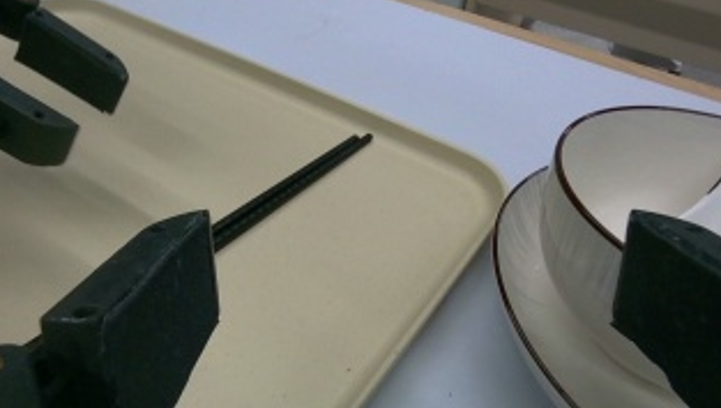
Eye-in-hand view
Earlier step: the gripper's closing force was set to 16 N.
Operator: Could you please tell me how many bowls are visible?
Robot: There is one bowl in view.
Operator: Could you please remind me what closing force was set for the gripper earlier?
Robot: 16 N
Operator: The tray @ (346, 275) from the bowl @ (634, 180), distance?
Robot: Approximately 119 mm.
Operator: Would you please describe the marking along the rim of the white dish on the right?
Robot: It has a thin dark brown line running along its rim.
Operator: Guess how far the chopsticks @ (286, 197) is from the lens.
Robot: Approximately 234 mm.
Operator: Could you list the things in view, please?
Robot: Tray, chopsticks, bowl, plate, table and dark gripper fingers
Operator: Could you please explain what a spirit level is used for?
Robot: A spirit level is used to check whether a surface is perfectly horizontal or vertical.
